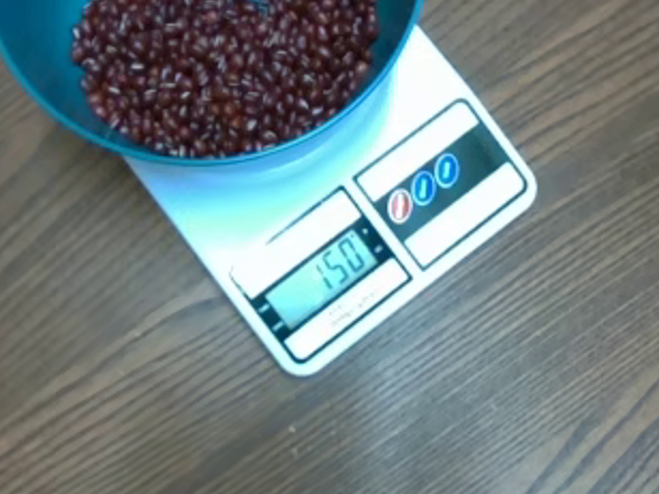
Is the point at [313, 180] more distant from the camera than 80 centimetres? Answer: no
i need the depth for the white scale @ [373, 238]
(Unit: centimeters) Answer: 33.2
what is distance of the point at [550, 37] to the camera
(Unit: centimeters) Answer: 37.0
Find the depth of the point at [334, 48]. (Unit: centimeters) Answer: 30.7
